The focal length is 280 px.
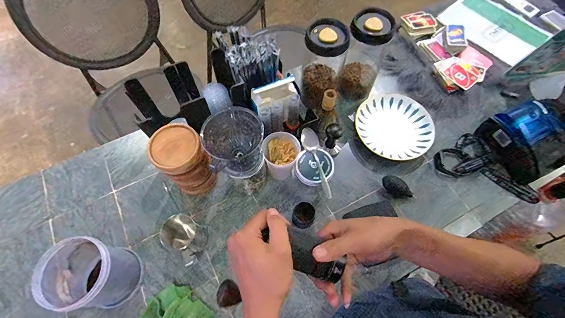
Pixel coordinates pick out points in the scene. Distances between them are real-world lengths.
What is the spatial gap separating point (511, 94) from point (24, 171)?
8.489 ft

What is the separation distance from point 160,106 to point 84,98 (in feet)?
4.26

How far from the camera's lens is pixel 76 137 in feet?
6.59

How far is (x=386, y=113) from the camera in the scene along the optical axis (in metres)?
0.80

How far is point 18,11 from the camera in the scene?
0.86 meters

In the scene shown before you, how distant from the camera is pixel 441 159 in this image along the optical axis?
0.74 m

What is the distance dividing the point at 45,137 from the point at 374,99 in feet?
7.56

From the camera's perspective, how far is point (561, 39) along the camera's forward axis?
0.77 meters

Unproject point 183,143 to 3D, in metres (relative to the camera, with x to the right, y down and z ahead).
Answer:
(-0.190, -0.030, 0.542)

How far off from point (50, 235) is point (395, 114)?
0.92 meters

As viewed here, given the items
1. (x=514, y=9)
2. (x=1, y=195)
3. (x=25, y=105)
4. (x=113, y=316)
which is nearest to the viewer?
(x=113, y=316)

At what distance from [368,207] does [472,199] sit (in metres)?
0.27

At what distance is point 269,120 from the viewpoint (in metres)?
0.68

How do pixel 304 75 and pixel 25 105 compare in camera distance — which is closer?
pixel 304 75

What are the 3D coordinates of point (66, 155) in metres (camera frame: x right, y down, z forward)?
(-1.493, -0.021, 1.946)

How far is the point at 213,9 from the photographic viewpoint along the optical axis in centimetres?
129.2

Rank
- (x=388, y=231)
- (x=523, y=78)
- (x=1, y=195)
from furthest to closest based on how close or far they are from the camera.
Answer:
(x=523, y=78), (x=1, y=195), (x=388, y=231)

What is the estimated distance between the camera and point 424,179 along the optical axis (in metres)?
0.72

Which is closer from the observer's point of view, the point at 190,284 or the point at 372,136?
the point at 190,284

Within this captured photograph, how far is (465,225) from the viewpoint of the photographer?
67.8 centimetres

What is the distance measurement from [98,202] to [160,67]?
0.74 meters

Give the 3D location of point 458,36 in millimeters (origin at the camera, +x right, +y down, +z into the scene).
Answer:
(557, -387, 888)

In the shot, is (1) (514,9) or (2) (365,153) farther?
(1) (514,9)
